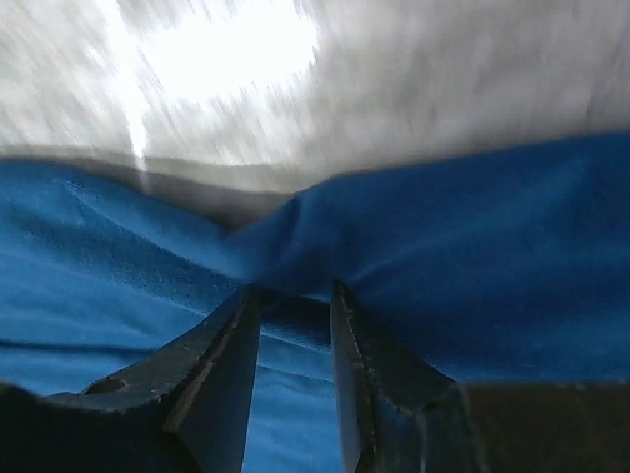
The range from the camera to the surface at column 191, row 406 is 0.076 m.
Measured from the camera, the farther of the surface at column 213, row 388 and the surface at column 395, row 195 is the surface at column 395, row 195.
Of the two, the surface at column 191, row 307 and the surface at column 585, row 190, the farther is the surface at column 191, row 307.
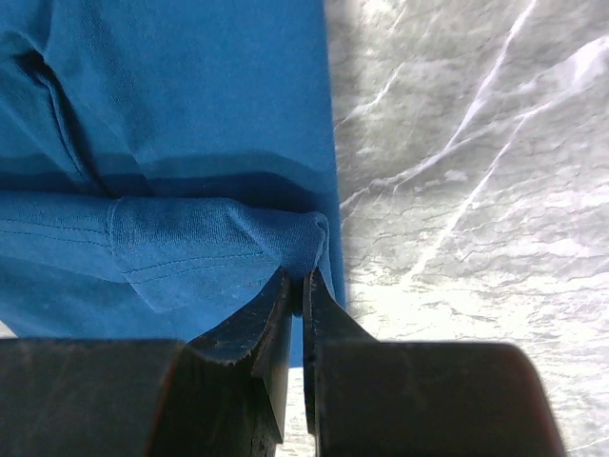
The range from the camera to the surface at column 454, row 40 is 0.122 m.
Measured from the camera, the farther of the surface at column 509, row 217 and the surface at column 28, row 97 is the surface at column 509, row 217.
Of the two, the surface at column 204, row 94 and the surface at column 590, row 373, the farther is the surface at column 590, row 373.
